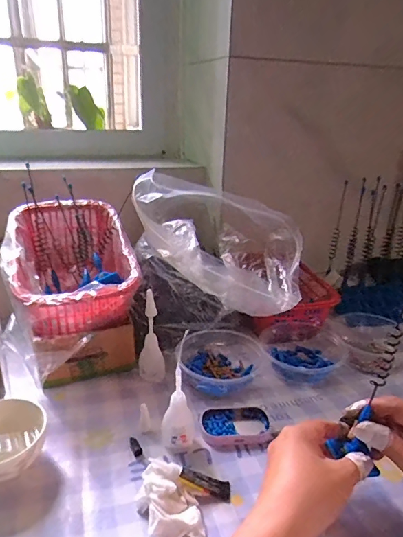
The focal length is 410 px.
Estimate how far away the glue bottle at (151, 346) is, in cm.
52.6
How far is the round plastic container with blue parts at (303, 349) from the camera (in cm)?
57.8
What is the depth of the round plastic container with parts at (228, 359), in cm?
54.6
